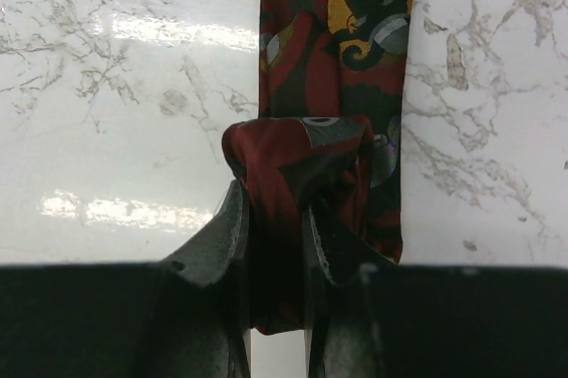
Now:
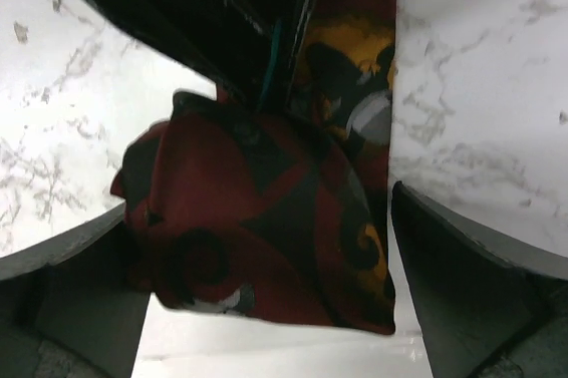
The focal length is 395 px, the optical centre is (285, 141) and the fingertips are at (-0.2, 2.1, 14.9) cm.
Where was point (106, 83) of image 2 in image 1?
out of view
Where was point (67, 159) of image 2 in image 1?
[137, 50]
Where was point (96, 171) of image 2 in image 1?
[165, 72]
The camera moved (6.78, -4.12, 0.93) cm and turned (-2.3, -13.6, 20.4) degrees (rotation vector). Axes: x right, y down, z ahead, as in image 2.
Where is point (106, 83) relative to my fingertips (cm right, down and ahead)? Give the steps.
Same point in image 1: out of view, so can't triangulate
Depth by eye ≈ 18.1 cm
Right of the camera = (x − centre x) × depth ÷ focal length = (106 − 285) × 18.1 ÷ 395 = -8.2 cm
Down from the camera = (y − centre y) × depth ÷ focal length = (83 − 141) × 18.1 ÷ 395 = -2.7 cm
Offset = (right, down, depth) − fingertips = (-8.2, -2.7, 18.1) − (-0.2, 2.1, 14.9) = (-8.0, -4.8, 3.2) cm
Between the fingers? no
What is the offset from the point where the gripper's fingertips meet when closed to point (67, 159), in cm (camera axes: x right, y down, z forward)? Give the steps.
Same point in image 1: (137, 50)
Lens distortion: small
Corrected for the turn = (137, 50) rotated by (2.3, 13.6, -20.4) degrees = (211, 78)
Shift in x = 211 − 67 = 144 px
Pixels from centre = 211 − 285 = -74 px
Depth = (focal length × move right − pixels from centre × move ahead) ÷ shift = (395 × 6.78 − (-74) × 0.93) ÷ 144 = (2678.1 − (-68.82)) ÷ 144 = 2746.92 ÷ 144 = 19.1 cm
Right of the camera = (x − centre x) × depth ÷ focal length = (67 − 285) × 19.1 ÷ 395 = -10.5 cm
Down from the camera = (y − centre y) × depth ÷ focal length = (159 − 141) × 19.1 ÷ 395 = 0.9 cm
Offset = (right, down, depth) − fingertips = (-10.5, 0.9, 19.1) − (-0.2, 2.1, 14.9) = (-10.3, -1.2, 4.2) cm
Between the fingers? no
